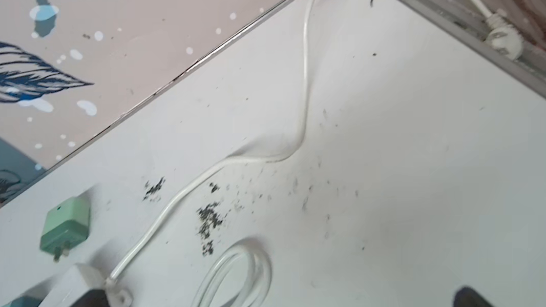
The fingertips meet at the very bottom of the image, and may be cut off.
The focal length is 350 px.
Distance from the fingertips to the green charger block seen at [68, 218]: 14.1in.
